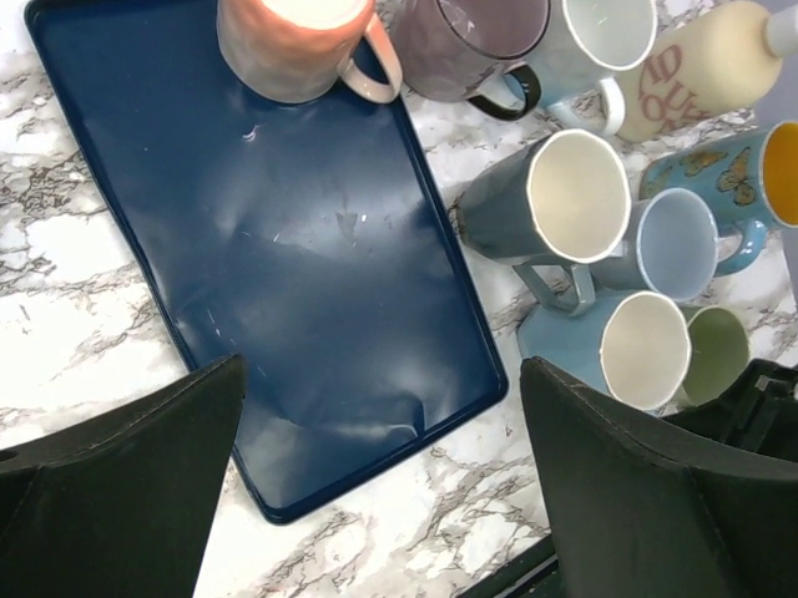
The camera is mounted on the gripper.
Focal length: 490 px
lateral correction for the pink mug at pixel (289, 49)	Left.
the dark blue tray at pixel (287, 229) fingertip range	22.4 cm.
fingertips to the blue butterfly mug at pixel (743, 173) along approach axis	23.8 cm.
the pink mug at pixel (289, 49) depth	27.4 cm.
